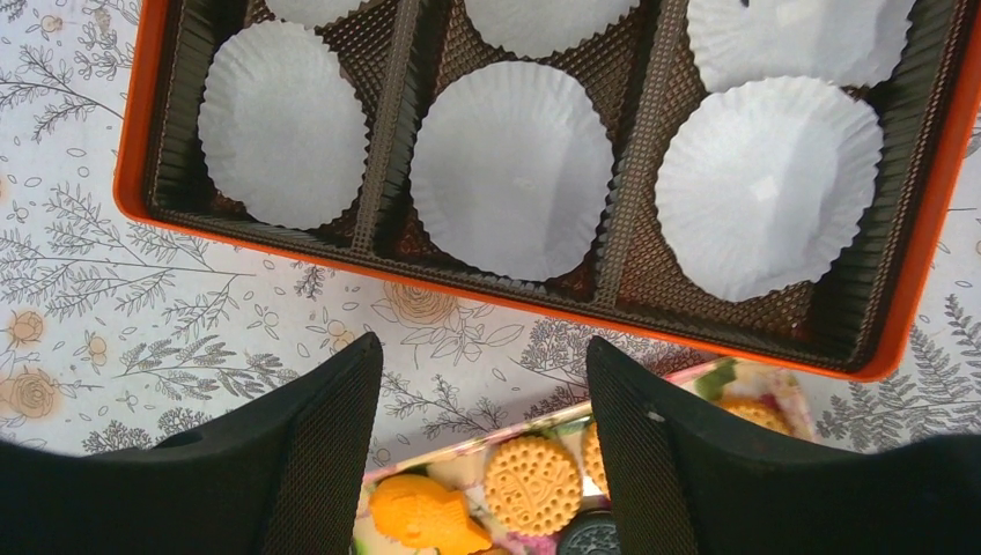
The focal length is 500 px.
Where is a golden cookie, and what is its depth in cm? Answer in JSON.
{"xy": [532, 479], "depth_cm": 23.9}
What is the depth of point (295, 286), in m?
0.263
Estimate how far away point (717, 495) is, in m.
0.066
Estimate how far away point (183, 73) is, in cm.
22.3
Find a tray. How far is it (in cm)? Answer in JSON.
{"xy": [826, 328], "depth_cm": 21.3}
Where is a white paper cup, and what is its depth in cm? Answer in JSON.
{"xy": [513, 162], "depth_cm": 22.2}
